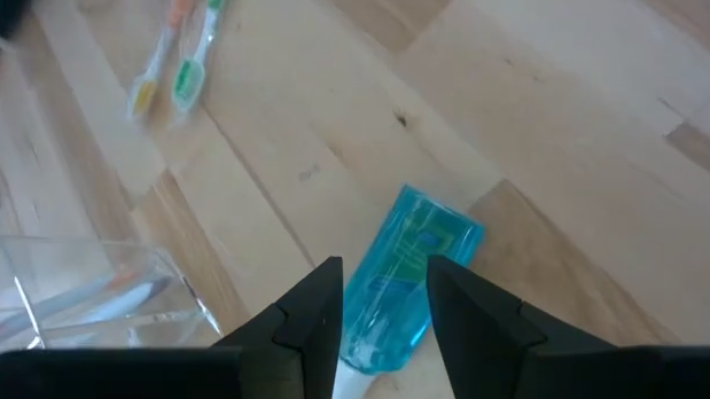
Q1. Is the surface at (288, 83) more than 4 inches from where the picture was taken?
A1. yes

Q2. Depth reading at the surface at (442, 31)? [inches]
A2. 6.7

Q3. Along the viewing direction, how far away is the surface at (524, 175)? [inches]
A3. 5.7

Q4. Please tell me the depth of the surface at (625, 49) as seen from the camera. [inches]
A4. 5.4

Q5. What's the range from the camera to the surface at (134, 110)? [inches]
A5. 10.4

Q6. I'd like to know how much farther the surface at (285, 45) is than the surface at (324, 252) from where the camera is. [inches]
A6. 1.2

Q7. Say how far the surface at (524, 175) is from the surface at (288, 83). [inches]
A7. 5.2

